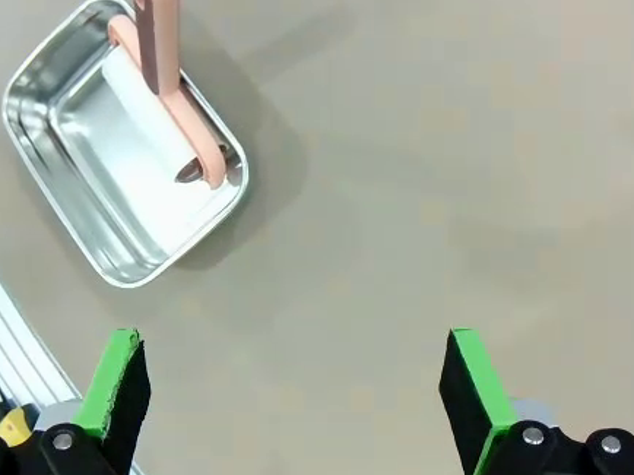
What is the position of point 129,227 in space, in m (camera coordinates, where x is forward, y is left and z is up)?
(0.378, 0.140, 0.007)

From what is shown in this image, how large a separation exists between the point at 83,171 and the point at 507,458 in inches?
14.70

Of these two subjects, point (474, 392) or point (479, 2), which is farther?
point (479, 2)

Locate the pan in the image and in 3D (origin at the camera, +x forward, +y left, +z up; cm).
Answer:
(124, 164), at (38.1, 14.6, 5.5)

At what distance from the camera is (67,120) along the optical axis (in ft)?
1.255

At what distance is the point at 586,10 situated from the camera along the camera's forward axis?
0.329 meters

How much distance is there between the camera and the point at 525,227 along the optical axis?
0.345 meters

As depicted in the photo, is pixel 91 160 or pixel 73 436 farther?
pixel 91 160

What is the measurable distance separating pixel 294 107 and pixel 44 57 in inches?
7.43

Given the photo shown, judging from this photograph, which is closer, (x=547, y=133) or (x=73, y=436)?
(x=73, y=436)

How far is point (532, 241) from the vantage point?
34.5 centimetres

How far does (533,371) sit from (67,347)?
36.2 centimetres

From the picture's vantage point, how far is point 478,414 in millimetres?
106

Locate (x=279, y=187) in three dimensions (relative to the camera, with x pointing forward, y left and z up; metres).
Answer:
(0.366, 0.026, 0.034)

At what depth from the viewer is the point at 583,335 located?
0.343m

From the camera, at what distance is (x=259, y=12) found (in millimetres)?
361

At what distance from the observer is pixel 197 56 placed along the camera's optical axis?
1.210ft

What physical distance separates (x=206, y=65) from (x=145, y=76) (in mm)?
79
